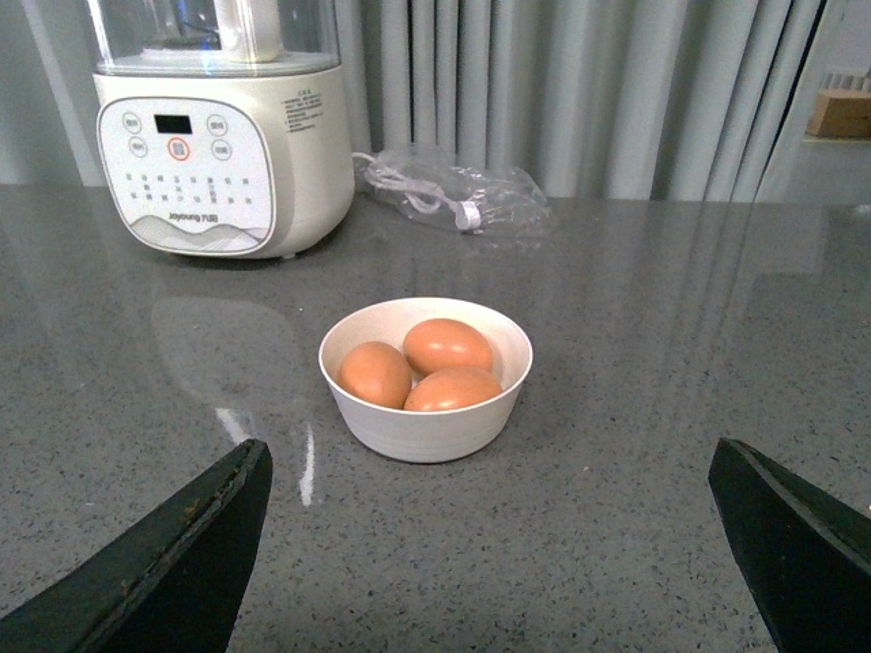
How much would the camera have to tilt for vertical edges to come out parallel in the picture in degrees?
30
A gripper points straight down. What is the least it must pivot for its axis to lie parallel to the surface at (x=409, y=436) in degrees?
16
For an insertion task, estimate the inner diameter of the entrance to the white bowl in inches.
4.3
